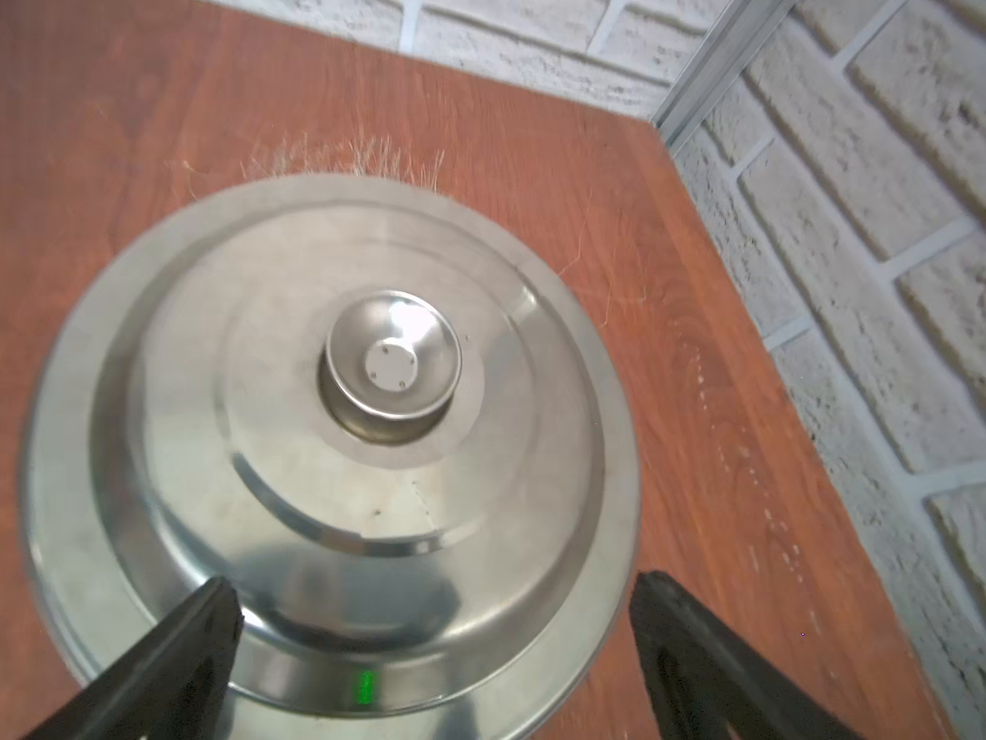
Question: How much more must the gripper move forward for its fingers to be level with the round steel lid located at (315, 415)?
Answer: 68 mm.

Question: Tell me the horizontal and vertical moves to align the end effector with the round steel lid located at (315, 415).
Answer: Left: 49 mm; up: 3 mm.

